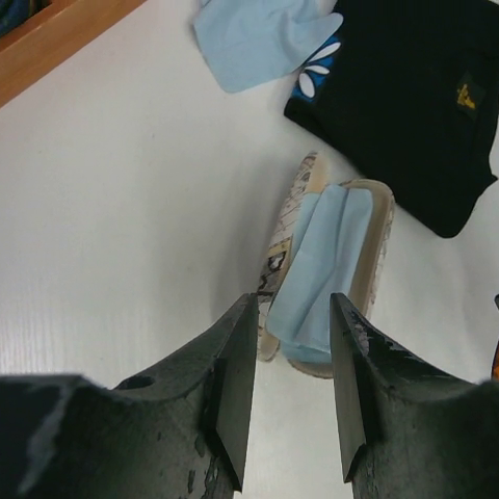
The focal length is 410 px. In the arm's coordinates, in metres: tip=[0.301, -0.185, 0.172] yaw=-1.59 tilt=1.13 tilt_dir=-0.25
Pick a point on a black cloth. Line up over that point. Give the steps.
Black cloth: pixel (403, 98)
Where the gripper would land: (198, 315)
Gap right in the picture ~ 0.174 m
Gap up in the picture ~ 0.199 m
Picture right, in the arm's axes = (cos(yaw), sin(yaw)) = (cos(-1.59), sin(-1.59)) = (-0.019, -1.000)
Picture up, in the arm's axes = (-sin(yaw), cos(yaw)) = (1.000, -0.019)
Move = gap right * picture right + gap up * picture up = 0.174 * (-0.019, -1.000) + 0.199 * (1.000, -0.019) = (0.196, -0.178) m
Goal = tip + move = (0.301, -0.185) + (0.196, -0.178) = (0.497, -0.363) m
Distance to move = sqrt(0.196**2 + (-0.178)**2) = 0.265 m
Lined up before the move (within 0.02 m)? 0.265 >= 0.02, so no
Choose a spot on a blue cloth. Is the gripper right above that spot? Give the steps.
Blue cloth: pixel (254, 42)
Where the gripper would land: (198, 315)
Gap right in the picture ~ 0.034 m
Gap up in the picture ~ 0.226 m
Picture right, in the arm's axes = (cos(yaw), sin(yaw)) = (cos(-1.59), sin(-1.59)) = (-0.019, -1.000)
Picture up, in the arm's axes = (-sin(yaw), cos(yaw)) = (1.000, -0.019)
Move = gap right * picture right + gap up * picture up = 0.034 * (-0.019, -1.000) + 0.226 * (1.000, -0.019) = (0.225, -0.038) m
Goal = tip + move = (0.301, -0.185) + (0.225, -0.038) = (0.526, -0.223) m
Distance to move = sqrt(0.225**2 + (-0.038)**2) = 0.228 m
Lined up (within 0.02 m)? 0.228 >= 0.02, so no
